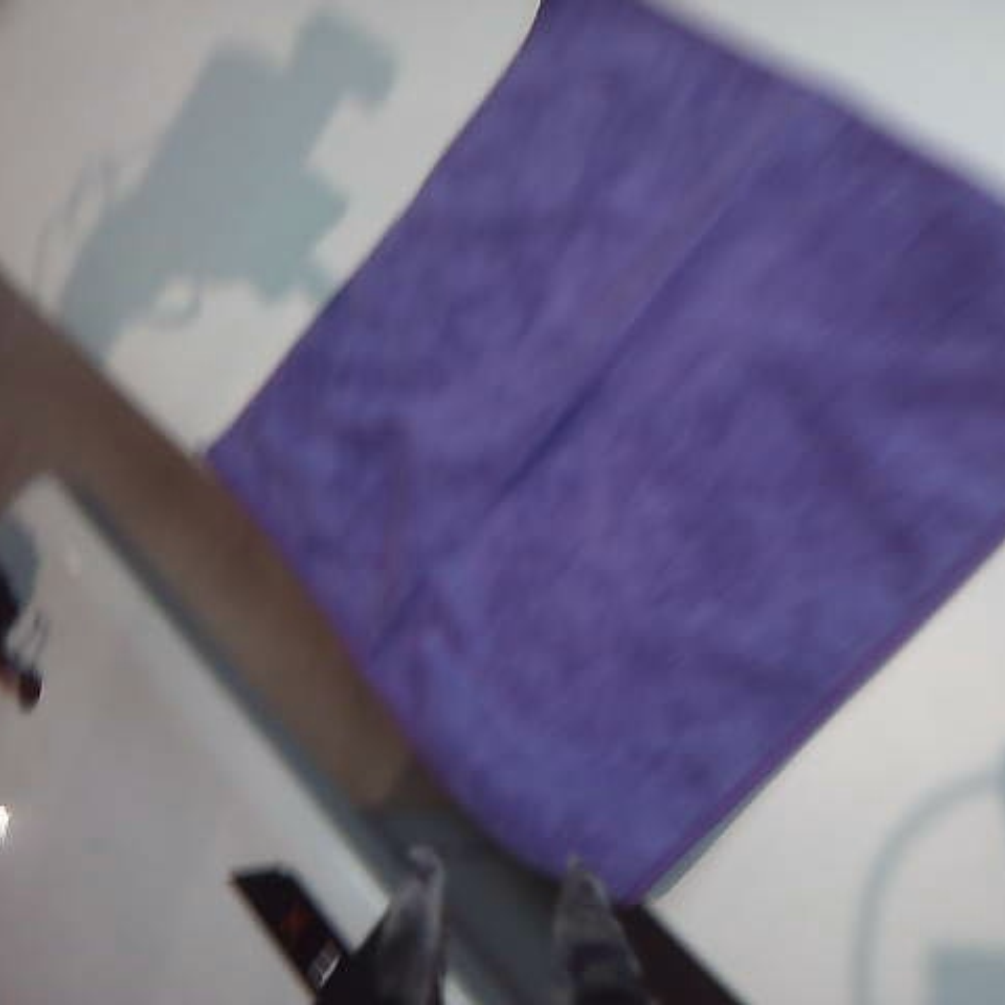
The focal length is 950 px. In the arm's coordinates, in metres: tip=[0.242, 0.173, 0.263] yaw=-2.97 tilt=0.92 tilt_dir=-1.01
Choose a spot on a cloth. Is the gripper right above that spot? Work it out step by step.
Cloth: pixel (689, 463)
Spot straight below the gripper: (902, 812)
Gap right in the picture ≈ -0.068 m
Gap up in the picture ≈ 0.120 m
Picture right, in the arm's axes = (cos(yaw), sin(yaw)) = (cos(-2.97), sin(-2.97)) = (-0.985, -0.171)
Picture up, in the arm's axes = (-sin(yaw), cos(yaw)) = (0.171, -0.985)
Move = gap right · picture right + gap up · picture up = -0.068 · (-0.985, -0.171) + 0.120 · (0.171, -0.985) = (0.087, -0.107) m
Target = tip + move = (0.242, 0.173) + (0.087, -0.107) = (0.329, 0.066) m
Length of the move = √(0.087² + (-0.107)²) = 0.138 m
Lined up (within 0.02 m)? 0.138 ≥ 0.02, so no
